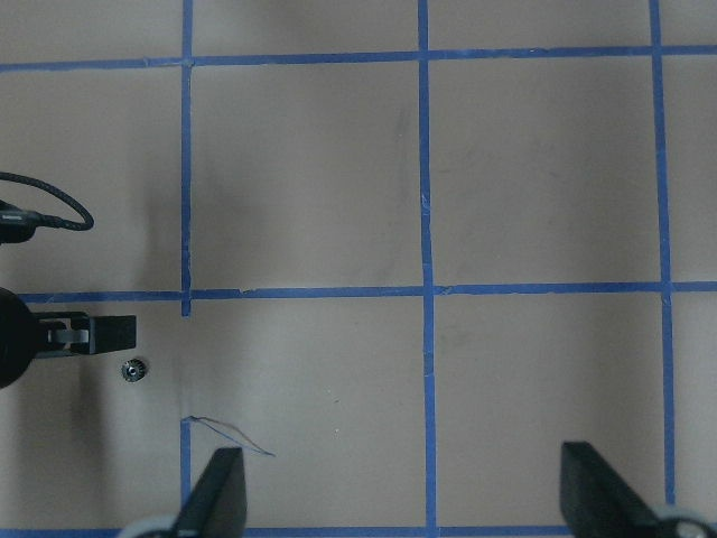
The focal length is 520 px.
In this picture, how far from the camera is the spot at pixel (35, 215), in centimeters?
The camera is separated from the spot at pixel (35, 215) by 38.2 cm.

Kindly provide the distance between the spot at pixel (664, 129) and the spot at pixel (35, 215). In centimeters, please.
Measured point to point, the spot at pixel (664, 129) and the spot at pixel (35, 215) are 57.6 cm apart.

Please tell me the depth of the spot at pixel (618, 396) as seen from the camera. In centimeters, please.
The spot at pixel (618, 396) sits 52.2 cm from the camera.

How far into the scene is the spot at pixel (457, 49), counting from the camera, in centimeters?
Seen from the camera, the spot at pixel (457, 49) lies at a depth of 53.5 cm.

Tell me the distance from the viewpoint to the spot at pixel (664, 129). In centimeters, please.
Measured from the camera, the spot at pixel (664, 129) is 52.8 cm away.

